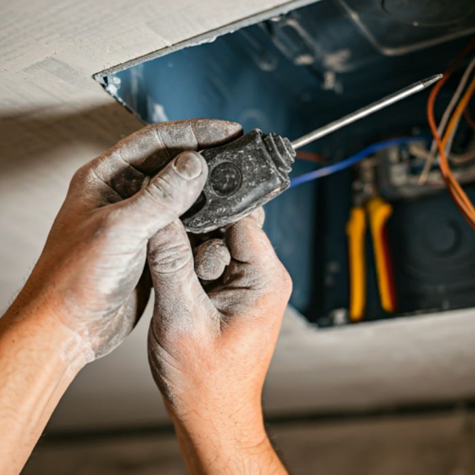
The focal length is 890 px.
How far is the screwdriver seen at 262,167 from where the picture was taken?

51.5 cm.

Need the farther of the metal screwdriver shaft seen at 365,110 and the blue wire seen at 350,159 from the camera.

The blue wire.

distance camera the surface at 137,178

53.8 cm.

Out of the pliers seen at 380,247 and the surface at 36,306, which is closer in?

The surface at 36,306.

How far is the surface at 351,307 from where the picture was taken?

77.2 cm.

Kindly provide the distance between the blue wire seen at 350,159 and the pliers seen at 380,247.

8.4 cm.

